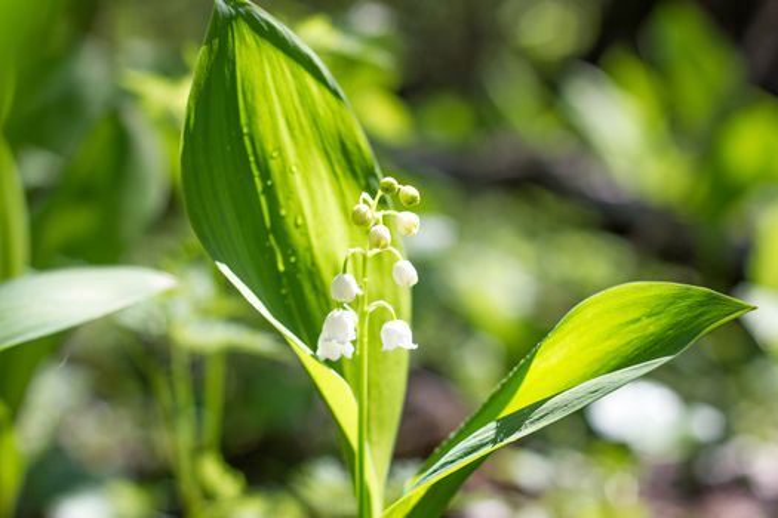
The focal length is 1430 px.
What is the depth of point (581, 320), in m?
0.268
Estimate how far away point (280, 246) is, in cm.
28.7
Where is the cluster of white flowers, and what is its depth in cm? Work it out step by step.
Location: (353, 289)
Opposite edges: (348, 357), (399, 184)
Span in the image = sqrt((399 - 348)**2 + (357 - 184)**2) = 180 px
True span ~ 3.3 cm
Distance = focal length * true span / span in the image = 1430 * 3.3 / 180 = 26.2 cm
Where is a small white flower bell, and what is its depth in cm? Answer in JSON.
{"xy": [338, 335], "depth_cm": 26.1}
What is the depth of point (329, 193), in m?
0.294
